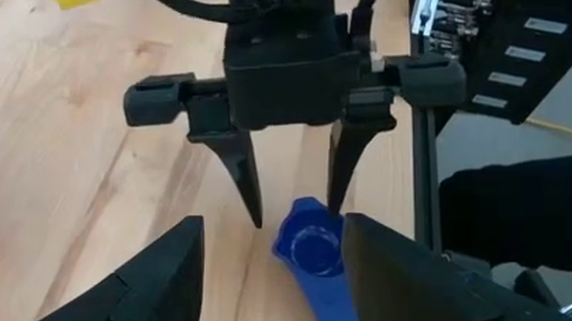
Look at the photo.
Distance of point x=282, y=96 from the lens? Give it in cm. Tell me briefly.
Point x=282, y=96 sits about 19.9 centimeters away.

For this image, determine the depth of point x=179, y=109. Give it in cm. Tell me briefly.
That's 24.6 centimeters.

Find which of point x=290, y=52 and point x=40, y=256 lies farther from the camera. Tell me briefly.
Point x=40, y=256.

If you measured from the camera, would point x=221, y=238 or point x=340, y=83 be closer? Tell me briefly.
Closer: point x=340, y=83

